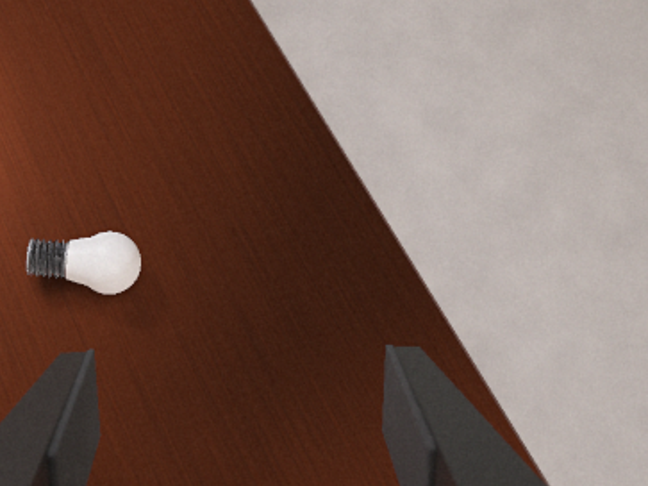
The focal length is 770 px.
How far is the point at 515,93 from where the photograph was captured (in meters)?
1.134

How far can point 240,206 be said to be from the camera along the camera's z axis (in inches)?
10.38

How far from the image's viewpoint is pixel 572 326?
101.2 centimetres

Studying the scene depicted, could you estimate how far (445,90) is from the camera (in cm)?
110.8

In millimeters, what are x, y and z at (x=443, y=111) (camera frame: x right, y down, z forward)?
(166, -185, 1092)

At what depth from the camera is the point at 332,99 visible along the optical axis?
105.7cm

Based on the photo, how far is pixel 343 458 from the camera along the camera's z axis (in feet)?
0.790

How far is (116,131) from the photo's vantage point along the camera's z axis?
26.3cm

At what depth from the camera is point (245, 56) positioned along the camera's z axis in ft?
0.943

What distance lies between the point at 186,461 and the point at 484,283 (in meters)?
0.813

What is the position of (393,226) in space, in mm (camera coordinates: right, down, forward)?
(88, -23, 1005)

